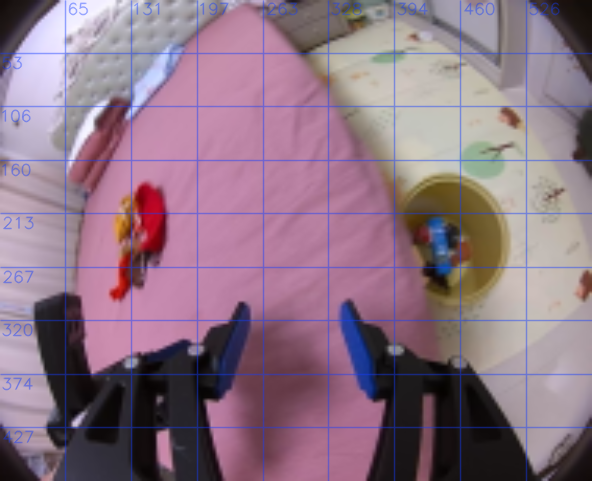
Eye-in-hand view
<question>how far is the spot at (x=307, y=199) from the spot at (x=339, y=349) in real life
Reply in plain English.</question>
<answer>I'd say 18.1 centimetres.</answer>
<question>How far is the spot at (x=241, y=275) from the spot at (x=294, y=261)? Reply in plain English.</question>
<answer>About 8.2 centimetres, straight-line.</answer>
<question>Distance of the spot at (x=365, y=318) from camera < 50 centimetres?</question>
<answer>yes</answer>
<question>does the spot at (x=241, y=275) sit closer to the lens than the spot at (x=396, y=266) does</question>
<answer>no</answer>
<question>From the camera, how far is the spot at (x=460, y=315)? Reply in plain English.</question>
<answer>The spot at (x=460, y=315) sits about 54.6 centimetres away.</answer>
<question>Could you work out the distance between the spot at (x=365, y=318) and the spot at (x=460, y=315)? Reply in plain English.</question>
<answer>My estimate is 56.7 centimetres.</answer>
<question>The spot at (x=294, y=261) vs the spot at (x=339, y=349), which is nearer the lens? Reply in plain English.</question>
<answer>Pretty sure it's the spot at (x=339, y=349).</answer>
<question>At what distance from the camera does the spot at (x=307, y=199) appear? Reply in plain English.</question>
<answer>Around 28.0 centimetres.</answer>
